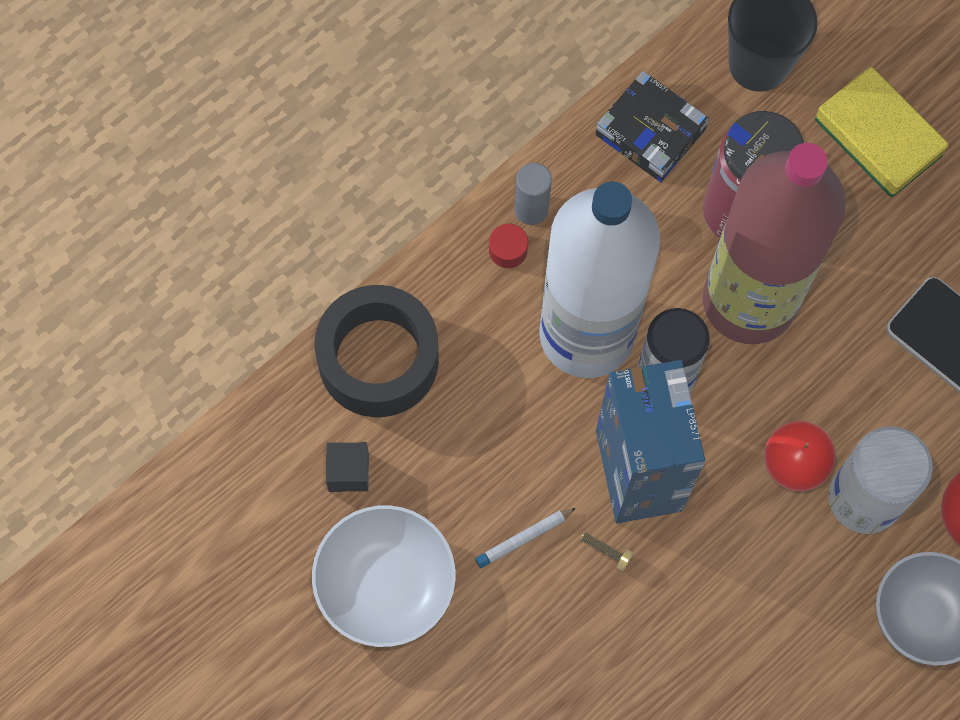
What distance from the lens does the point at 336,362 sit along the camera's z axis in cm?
168.8

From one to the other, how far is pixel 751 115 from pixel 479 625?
50.3 centimetres

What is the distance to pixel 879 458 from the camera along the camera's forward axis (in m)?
1.588

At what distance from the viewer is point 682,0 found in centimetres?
270.3

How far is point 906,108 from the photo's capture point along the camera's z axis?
70.62 inches

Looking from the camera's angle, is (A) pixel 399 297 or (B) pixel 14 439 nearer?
(A) pixel 399 297

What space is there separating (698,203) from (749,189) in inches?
10.40

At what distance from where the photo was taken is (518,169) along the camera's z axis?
1.799 metres

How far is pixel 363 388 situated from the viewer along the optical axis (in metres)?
1.680

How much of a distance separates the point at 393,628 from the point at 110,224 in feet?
3.642

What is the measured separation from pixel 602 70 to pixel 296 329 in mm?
567

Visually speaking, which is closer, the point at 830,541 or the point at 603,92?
the point at 830,541

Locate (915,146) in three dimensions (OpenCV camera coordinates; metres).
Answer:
(0.407, -0.199, 1.782)

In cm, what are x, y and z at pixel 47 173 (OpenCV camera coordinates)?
(-59.2, -25.5, 261.2)

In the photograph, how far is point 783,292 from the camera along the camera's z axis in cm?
161.8

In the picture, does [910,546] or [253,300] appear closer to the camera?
[910,546]

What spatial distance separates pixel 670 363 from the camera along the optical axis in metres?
1.557

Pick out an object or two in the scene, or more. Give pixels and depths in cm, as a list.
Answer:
- bowl [383, 576]: 167.3 cm
